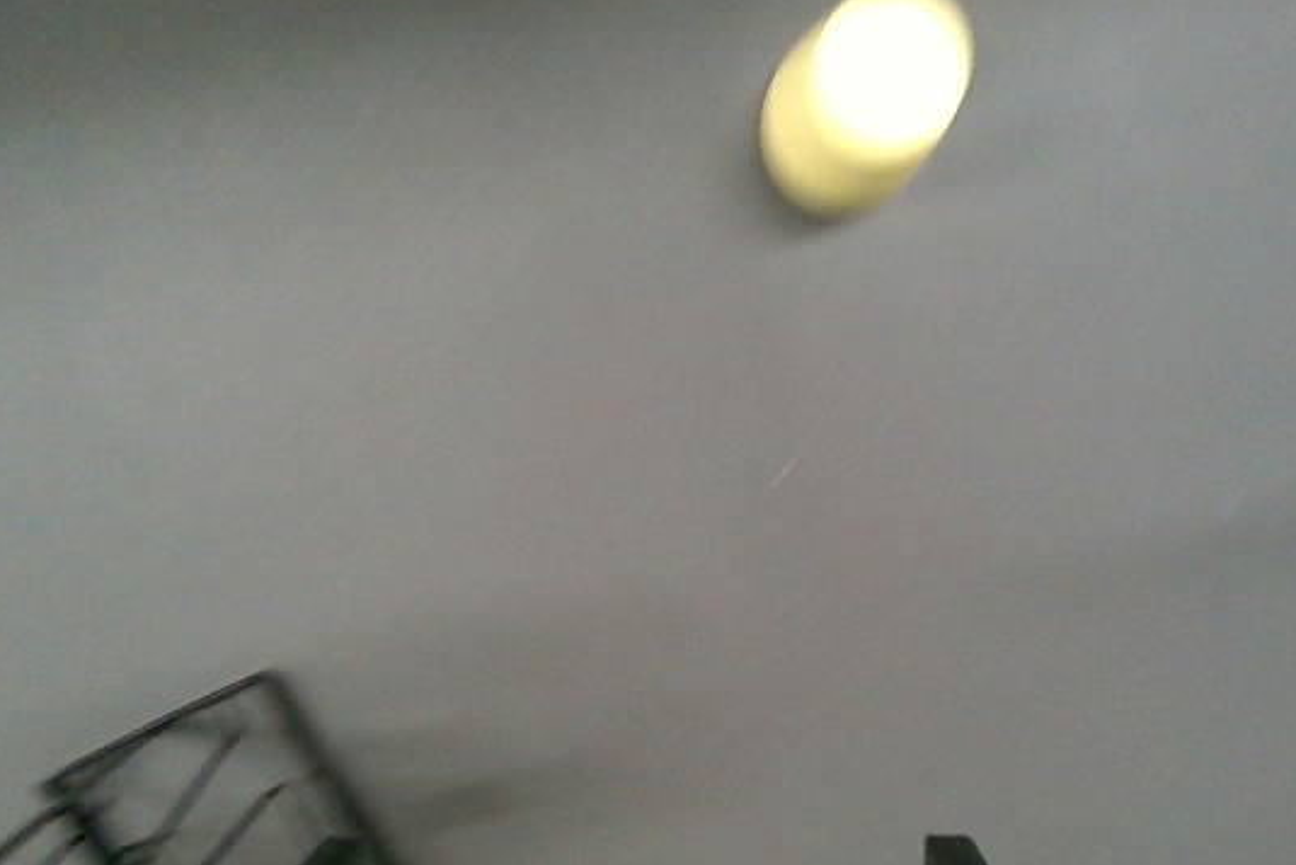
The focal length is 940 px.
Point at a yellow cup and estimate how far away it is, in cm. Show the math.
Location: (866, 98)
Edge pixels: (805, 35), (928, 158)
Apparent span = √((928 - 805)² + (158 - 35)²) = 174 px
Physical span ≈ 6.5 cm
Depth = focal length × physical span / apparent span = 940 × 6.5 / 174 = 35.1 cm
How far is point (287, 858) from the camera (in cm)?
50.0
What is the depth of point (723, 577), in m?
0.47
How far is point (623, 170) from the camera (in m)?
0.42
